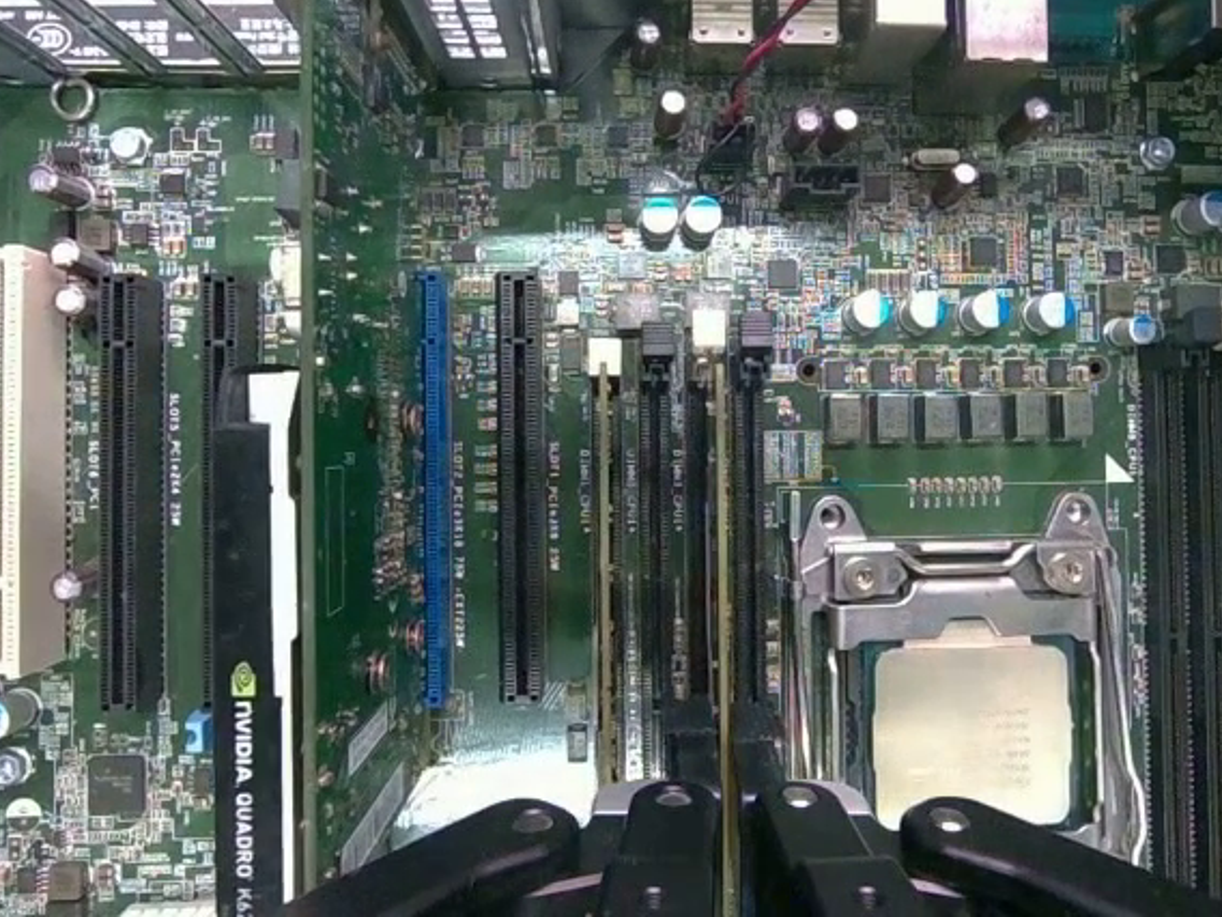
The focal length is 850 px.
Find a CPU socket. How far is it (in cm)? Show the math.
Location: (971, 702)
Endpoints: (786, 679), (1125, 676)
Size in pixels = sqrt((1125 - 786)^2 + (679 - 676)^2) = 339 px
Physical size: about 7.5 cm
Depth = focal length * physical size / size in pixels = 850 * 7.5 / 339 = 18.8 cm
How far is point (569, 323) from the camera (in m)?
0.186
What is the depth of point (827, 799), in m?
0.116
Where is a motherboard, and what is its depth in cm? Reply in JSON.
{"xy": [521, 207], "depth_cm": 18.7}
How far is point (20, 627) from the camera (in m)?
0.166
